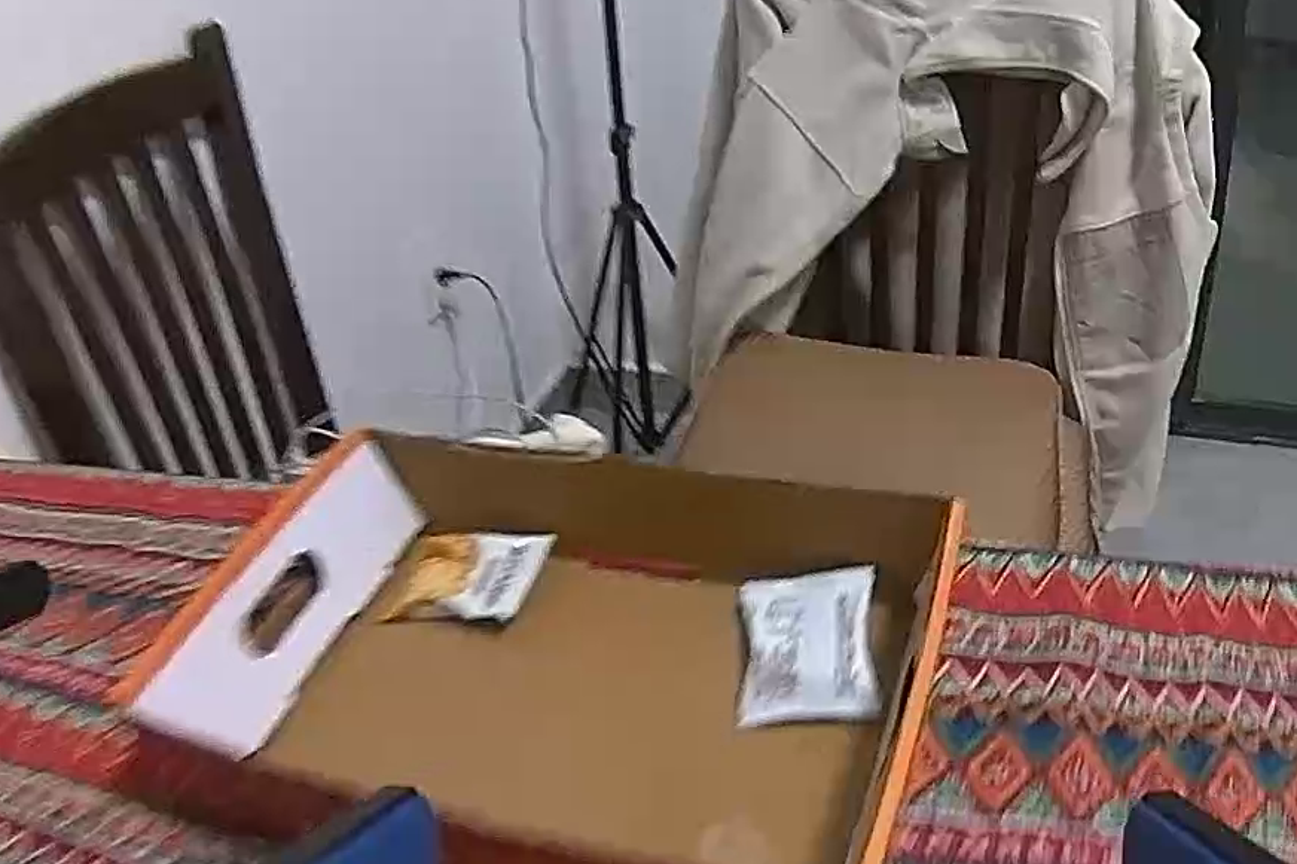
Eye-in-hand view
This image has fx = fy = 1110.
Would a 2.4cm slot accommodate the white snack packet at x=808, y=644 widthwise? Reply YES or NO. NO
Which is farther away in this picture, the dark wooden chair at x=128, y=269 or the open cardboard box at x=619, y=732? the dark wooden chair
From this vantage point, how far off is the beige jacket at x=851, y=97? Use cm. 105.8cm
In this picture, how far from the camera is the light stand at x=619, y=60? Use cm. 158.3cm
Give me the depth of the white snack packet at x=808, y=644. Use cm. 50.9cm
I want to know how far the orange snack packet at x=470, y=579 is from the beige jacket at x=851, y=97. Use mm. 725mm
